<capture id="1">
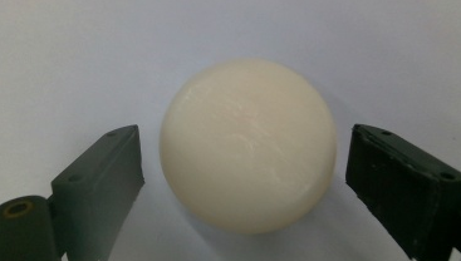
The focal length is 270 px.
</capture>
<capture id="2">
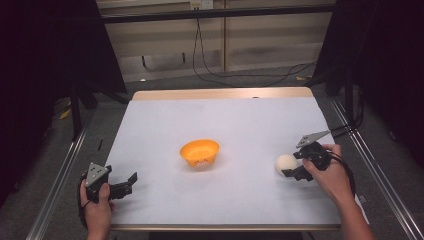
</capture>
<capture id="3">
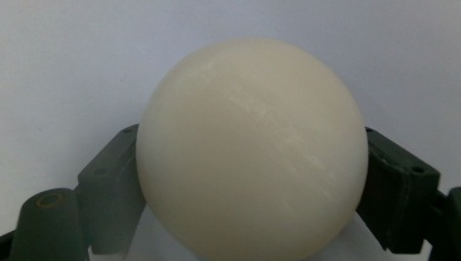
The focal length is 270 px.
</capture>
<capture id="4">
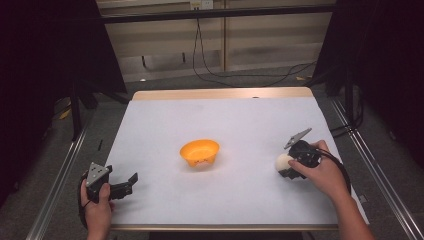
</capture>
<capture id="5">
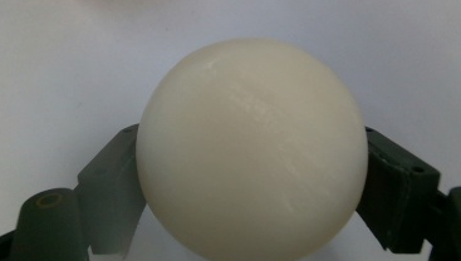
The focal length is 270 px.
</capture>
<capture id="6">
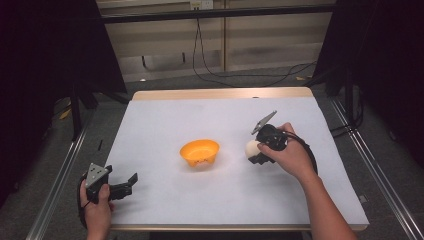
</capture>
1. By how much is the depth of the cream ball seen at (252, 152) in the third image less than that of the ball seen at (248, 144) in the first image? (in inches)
1.3in.
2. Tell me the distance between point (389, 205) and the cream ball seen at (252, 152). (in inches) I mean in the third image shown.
1.6in.
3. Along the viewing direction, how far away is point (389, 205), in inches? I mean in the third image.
2.9in.
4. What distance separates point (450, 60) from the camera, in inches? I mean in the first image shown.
5.6in.
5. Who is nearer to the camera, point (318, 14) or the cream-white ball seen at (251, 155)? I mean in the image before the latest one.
The cream-white ball seen at (251, 155).
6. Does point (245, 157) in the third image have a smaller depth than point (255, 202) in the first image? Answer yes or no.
Yes.
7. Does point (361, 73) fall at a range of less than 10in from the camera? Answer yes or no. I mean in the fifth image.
Yes.
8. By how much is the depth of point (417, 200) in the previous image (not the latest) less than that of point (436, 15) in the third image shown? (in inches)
1.9in.
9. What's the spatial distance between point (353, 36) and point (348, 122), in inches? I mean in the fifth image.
4.3in.
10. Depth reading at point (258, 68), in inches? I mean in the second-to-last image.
2.7in.
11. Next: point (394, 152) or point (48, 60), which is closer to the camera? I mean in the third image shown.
Point (394, 152).
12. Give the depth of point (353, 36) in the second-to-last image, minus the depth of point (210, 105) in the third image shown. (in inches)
3.7in.
